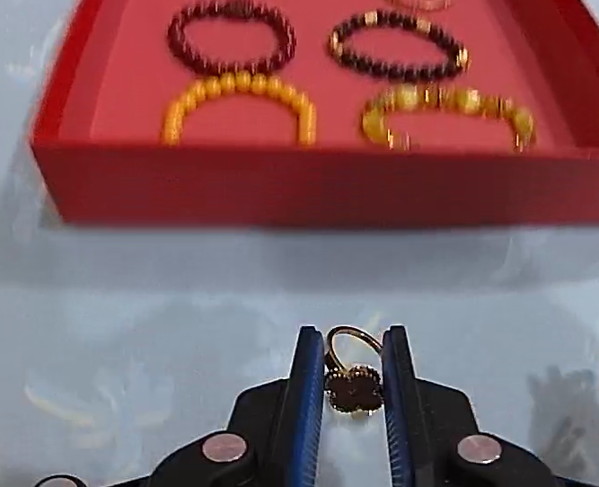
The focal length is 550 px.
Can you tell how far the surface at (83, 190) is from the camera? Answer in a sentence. The range from the camera to the surface at (83, 190) is 180 mm.
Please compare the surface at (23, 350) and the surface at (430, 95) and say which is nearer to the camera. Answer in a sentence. Weighing the surface at (23, 350) against the surface at (430, 95) for camera distance, the nearer is the surface at (23, 350).
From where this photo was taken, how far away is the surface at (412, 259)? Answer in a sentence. The surface at (412, 259) is at a depth of 211 mm.
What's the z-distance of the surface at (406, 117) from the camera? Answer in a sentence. The distance between the camera and the surface at (406, 117) comes out to 246 mm.
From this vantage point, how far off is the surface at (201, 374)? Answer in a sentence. From the lens, the surface at (201, 374) is about 180 mm away.
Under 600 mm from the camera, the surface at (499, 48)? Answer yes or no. Yes
